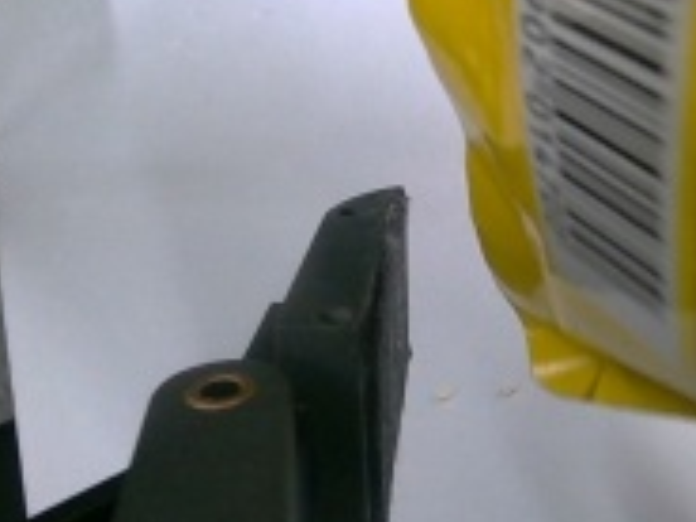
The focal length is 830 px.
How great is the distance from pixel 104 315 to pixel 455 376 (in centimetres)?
8.6

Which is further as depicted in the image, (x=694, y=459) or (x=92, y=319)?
(x=92, y=319)

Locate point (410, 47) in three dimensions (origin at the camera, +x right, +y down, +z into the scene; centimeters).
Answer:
(1.9, -6.3, 23.9)

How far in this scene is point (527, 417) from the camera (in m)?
0.168

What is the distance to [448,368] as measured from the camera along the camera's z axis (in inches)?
7.01

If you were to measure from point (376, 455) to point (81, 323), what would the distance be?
140 millimetres

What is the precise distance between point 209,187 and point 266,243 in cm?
2.7

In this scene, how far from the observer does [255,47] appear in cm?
25.1

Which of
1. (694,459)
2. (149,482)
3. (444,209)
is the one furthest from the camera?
(444,209)

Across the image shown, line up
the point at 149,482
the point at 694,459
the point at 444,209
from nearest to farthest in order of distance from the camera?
the point at 149,482 < the point at 694,459 < the point at 444,209

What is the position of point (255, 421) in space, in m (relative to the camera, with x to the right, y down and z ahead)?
(-0.007, 0.013, 0.072)

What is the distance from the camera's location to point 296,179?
0.219 metres

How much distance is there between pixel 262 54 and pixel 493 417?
0.135 m

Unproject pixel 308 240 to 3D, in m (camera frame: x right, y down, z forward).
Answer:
(-0.009, -0.005, 0.206)

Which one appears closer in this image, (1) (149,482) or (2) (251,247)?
(1) (149,482)

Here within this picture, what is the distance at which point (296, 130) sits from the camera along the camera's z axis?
0.751ft

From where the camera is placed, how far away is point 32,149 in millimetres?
244

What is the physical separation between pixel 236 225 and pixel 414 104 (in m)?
0.058

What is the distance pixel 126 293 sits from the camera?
0.685 ft

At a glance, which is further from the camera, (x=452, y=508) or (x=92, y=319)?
(x=92, y=319)

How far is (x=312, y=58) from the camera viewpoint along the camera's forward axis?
0.244 metres

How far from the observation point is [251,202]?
0.217 meters

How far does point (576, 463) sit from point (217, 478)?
0.111 metres
